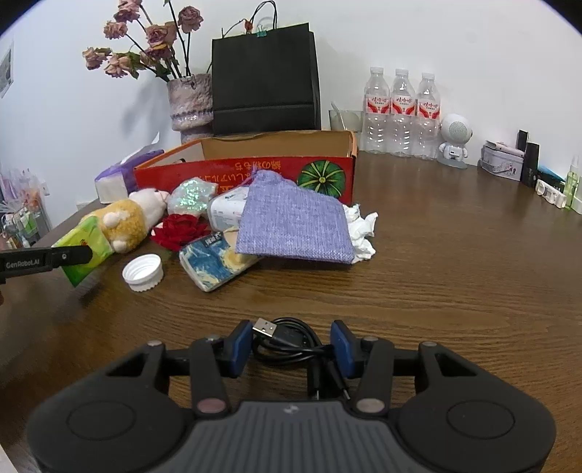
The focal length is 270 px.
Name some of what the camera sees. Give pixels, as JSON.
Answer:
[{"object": "coiled black USB cable", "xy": [291, 344]}]

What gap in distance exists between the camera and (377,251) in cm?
25.5

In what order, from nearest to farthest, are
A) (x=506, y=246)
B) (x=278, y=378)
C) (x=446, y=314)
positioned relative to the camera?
(x=278, y=378)
(x=446, y=314)
(x=506, y=246)

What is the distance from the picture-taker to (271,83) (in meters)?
0.512

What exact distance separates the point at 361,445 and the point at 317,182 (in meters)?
0.306

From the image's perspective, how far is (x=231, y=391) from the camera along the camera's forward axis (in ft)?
0.474

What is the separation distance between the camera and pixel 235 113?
56.9cm

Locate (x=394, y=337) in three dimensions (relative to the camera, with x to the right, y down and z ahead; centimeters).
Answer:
(6.9, 5.1, 17.1)

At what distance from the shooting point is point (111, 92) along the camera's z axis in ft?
2.272

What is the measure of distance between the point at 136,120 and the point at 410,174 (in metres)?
0.896

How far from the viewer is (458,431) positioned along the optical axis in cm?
4.0

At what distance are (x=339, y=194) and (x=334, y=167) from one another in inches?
1.37

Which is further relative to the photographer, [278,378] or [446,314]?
[446,314]

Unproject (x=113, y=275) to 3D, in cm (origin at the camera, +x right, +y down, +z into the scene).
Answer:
(-19.5, 1.4, 24.8)

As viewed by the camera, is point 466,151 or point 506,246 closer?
point 506,246

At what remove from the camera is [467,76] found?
1.479ft

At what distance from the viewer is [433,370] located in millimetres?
69

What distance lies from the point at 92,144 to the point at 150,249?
1.010 m
